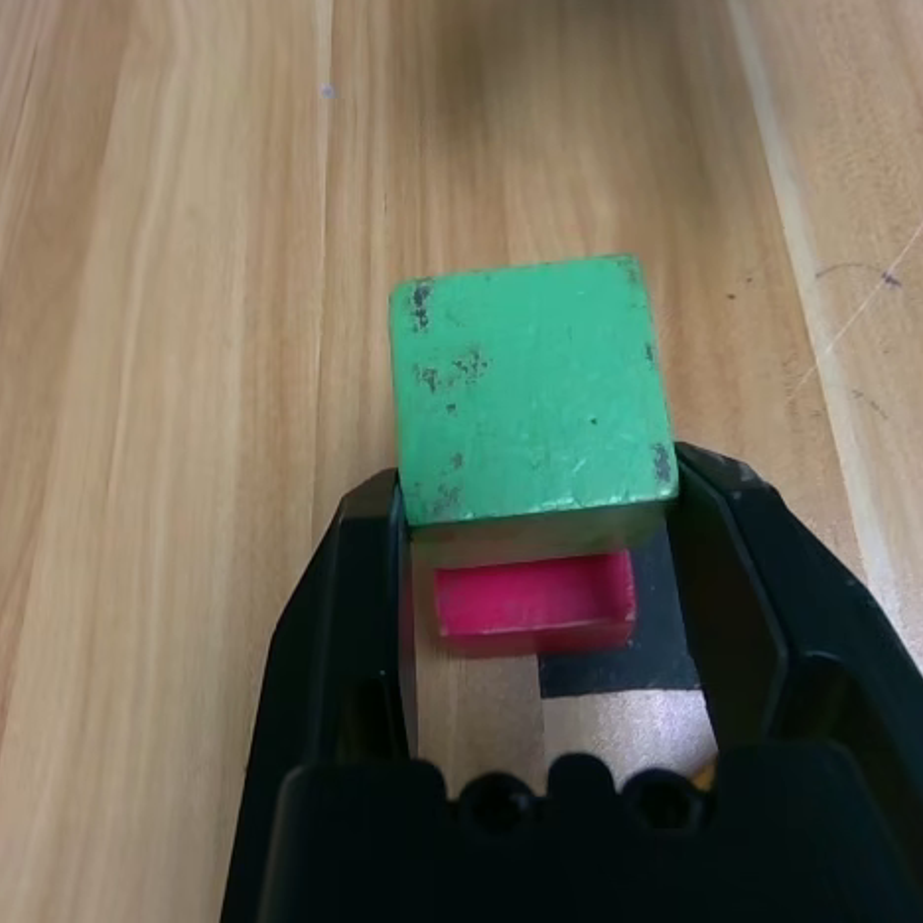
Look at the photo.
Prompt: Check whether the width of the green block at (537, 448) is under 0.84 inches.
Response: No.

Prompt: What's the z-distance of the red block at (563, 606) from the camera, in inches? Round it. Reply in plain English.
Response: It's about 6 inches away.

